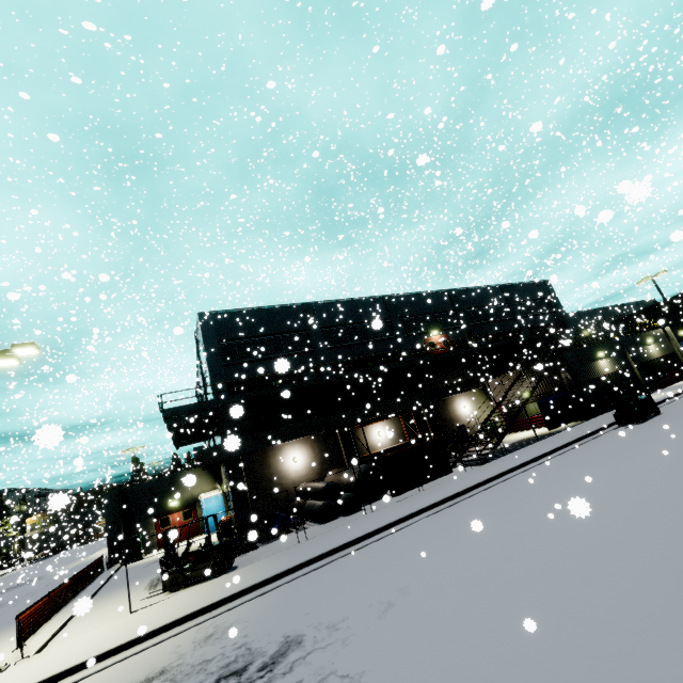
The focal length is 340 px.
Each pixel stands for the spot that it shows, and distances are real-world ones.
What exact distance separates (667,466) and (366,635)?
10.6m

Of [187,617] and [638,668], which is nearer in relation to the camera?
[638,668]

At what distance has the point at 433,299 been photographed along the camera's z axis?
34.3m

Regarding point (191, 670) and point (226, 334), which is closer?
point (191, 670)

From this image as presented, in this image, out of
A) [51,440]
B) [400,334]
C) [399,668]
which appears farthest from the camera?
[400,334]

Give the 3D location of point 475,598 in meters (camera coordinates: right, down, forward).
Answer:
(2.61, 4.99, 6.64)

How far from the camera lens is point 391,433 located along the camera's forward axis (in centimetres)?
729

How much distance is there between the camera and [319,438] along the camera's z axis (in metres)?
24.8

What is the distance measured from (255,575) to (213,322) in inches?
688

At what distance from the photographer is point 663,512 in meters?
7.76

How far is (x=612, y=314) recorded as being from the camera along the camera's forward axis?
249 ft

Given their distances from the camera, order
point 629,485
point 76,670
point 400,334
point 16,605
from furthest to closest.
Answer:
point 400,334
point 16,605
point 629,485
point 76,670

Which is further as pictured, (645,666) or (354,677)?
(354,677)

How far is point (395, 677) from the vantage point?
17.0 ft

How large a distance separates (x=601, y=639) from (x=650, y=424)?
1776 centimetres

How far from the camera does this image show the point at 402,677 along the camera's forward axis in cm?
513

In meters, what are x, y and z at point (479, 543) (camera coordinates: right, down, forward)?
(3.71, 5.42, 9.16)

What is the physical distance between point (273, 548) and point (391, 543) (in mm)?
6588

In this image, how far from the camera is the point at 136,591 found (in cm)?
1499

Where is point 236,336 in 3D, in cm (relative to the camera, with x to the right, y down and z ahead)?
(-778, -36, 2528)

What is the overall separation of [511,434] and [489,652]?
2808 centimetres

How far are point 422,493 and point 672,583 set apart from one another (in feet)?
37.9

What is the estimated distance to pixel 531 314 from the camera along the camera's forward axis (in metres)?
39.2
